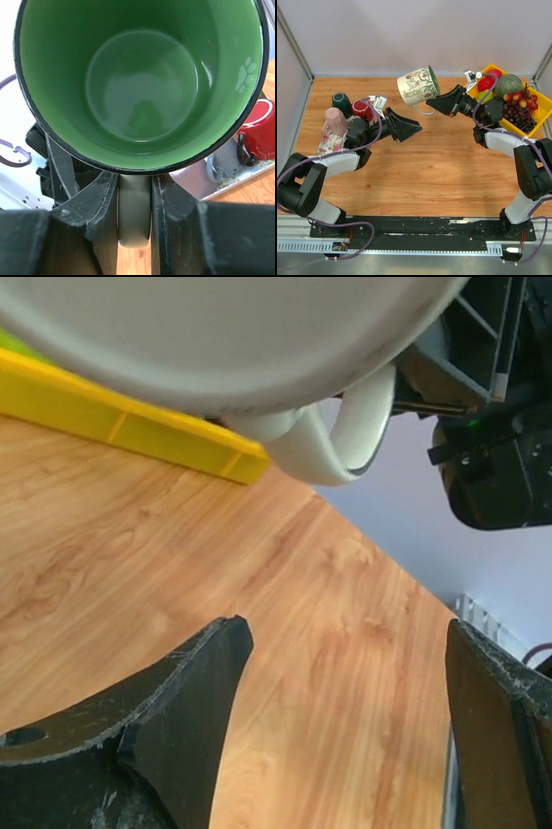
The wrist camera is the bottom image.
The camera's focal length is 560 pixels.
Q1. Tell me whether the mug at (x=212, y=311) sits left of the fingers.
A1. yes

